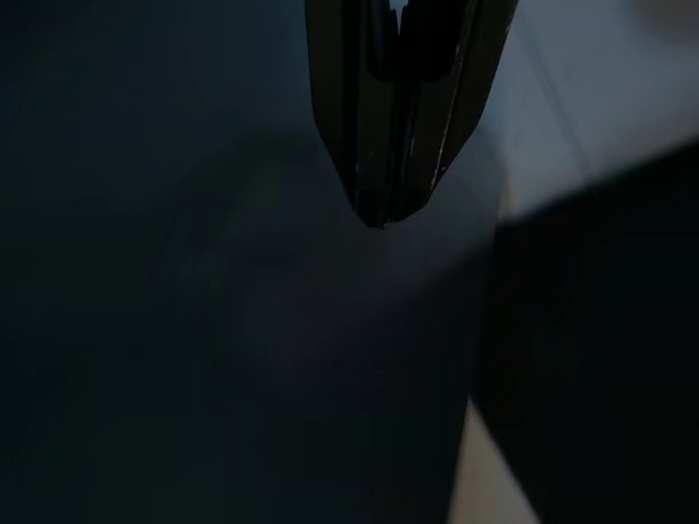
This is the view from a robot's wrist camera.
> Are the camera and point 481,92 separated by more than 0.1 metres?
no
> What's the range from the camera to point 483,59?
0.069 metres
> Between point 671,83 and point 332,60, which is at greater depth?
point 671,83
